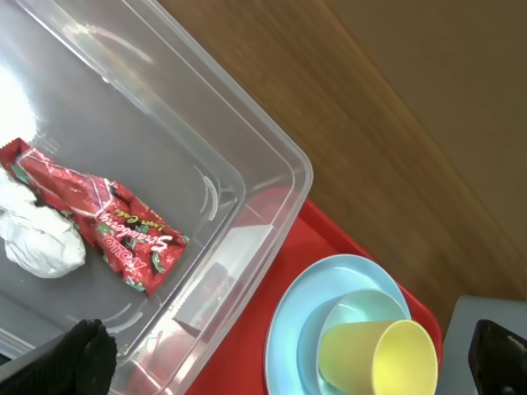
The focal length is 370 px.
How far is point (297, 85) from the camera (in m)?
0.41
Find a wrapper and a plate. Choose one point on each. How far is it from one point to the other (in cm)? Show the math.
Wrapper: pixel (98, 218), depth ≈ 26.2 cm
Plate: pixel (294, 316), depth ≈ 34.7 cm
Difference in the image plane ≈ 16.7 cm
Depth difference = 34.7 − 26.2 = 8.5 cm
Straight-line distance = √(difference in the image plane² + depth difference²) = √(16.7² + 8.5²) = 18.7 cm
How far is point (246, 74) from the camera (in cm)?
37.4
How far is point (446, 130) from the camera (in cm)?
51.1
